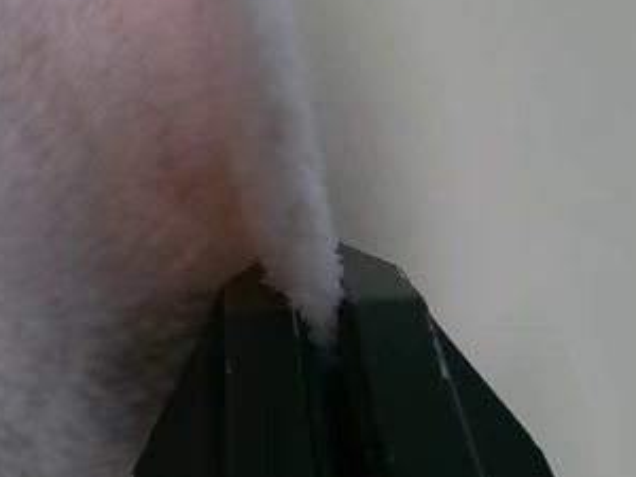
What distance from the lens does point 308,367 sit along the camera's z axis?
0.07 meters

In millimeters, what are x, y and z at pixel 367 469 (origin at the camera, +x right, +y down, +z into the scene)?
(4, 18, 65)

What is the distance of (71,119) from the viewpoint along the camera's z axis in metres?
0.08

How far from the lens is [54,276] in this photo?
0.08 meters

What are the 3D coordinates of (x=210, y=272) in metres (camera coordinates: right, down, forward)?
(-0.011, 0.004, 0.088)

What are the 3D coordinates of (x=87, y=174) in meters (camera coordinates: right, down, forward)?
(-0.024, -0.007, 0.085)

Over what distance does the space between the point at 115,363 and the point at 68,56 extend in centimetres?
3.2

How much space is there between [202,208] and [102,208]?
0.034ft

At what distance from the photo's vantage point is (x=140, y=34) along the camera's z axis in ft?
0.29

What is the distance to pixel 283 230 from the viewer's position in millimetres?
83

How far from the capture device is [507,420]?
72 millimetres

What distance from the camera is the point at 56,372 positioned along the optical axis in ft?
0.26

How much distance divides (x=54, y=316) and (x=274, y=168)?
0.089 ft

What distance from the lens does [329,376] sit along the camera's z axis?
7.5cm

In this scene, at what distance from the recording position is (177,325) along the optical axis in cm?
8.7

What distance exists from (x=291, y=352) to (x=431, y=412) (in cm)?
1.2
